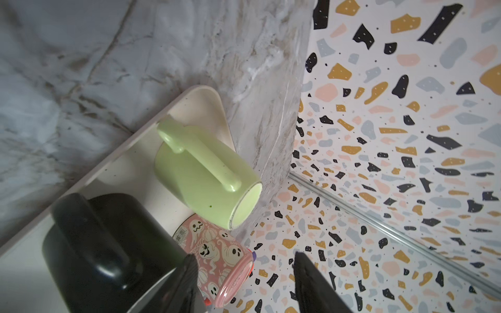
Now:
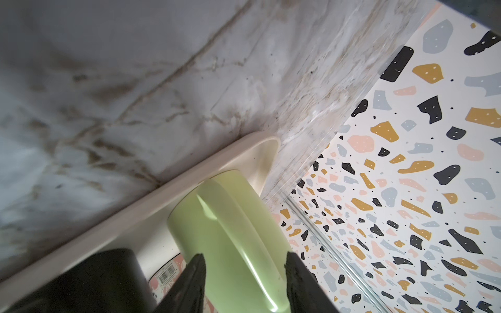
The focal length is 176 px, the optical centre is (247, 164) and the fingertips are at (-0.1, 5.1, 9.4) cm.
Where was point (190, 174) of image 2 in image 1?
[150, 121]
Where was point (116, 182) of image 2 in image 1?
[102, 130]
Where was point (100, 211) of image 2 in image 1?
[100, 154]
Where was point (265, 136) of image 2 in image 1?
[197, 86]
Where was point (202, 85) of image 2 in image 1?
[130, 54]
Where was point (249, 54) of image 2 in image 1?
[152, 29]
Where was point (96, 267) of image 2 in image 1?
[116, 204]
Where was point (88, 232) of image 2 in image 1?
[96, 167]
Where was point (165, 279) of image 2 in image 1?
[179, 240]
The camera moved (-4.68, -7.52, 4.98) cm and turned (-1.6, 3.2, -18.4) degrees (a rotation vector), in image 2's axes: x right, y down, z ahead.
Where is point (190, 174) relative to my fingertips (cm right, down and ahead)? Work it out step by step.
Match in image 1: (150, 121)
Lens distortion: small
Without the rotation = (150, 121) rotated by (1.6, -3.2, 18.4) degrees = (156, 83)
Disparity in y = 83 - 174 = -91 px
Pixels from centre = 83 - 164 = -81 px
Depth = (focal length * move down - pixels from centre * move ahead) / disparity = (176 * (-7.52) - (-81) * 4.98) / (-91) = (-1323.52 - (-403.38)) / (-91) = -920.14 / (-91) = 10.1 cm
Right of the camera = (x - centre x) * depth / focal length = (190 - 247) * 10.1 / 176 = -3.3 cm
Down from the camera = (y - centre y) * depth / focal length = (174 - 164) * 10.1 / 176 = 0.6 cm
From the fingertips = (right, down, depth) - fingertips = (-3.3, 0.6, 10.1) - (-0.1, 5.1, 9.4) = (-3.2, -4.5, 0.7) cm
Would the fingertips close on that exact spot? no
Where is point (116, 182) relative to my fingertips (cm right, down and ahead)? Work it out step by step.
Match in image 1: (102, 130)
Lens distortion: small
Without the rotation = (102, 130) rotated by (1.6, -3.2, 18.4) degrees = (104, 75)
Disparity in y = 75 - 182 = -107 px
Pixels from centre = 75 - 164 = -89 px
Depth = (focal length * move down - pixels from centre * move ahead) / disparity = (176 * (-7.52) - (-89) * 4.98) / (-107) = (-1323.52 - (-443.22)) / (-107) = -880.3 / (-107) = 8.2 cm
Right of the camera = (x - centre x) * depth / focal length = (116 - 247) * 8.2 / 176 = -6.1 cm
Down from the camera = (y - centre y) * depth / focal length = (182 - 164) * 8.2 / 176 = 0.8 cm
From the fingertips = (right, down, depth) - fingertips = (-6.1, 0.8, 8.2) - (-0.1, 5.1, 9.4) = (-6.0, -4.3, -1.2) cm
Would the fingertips close on that exact spot? no
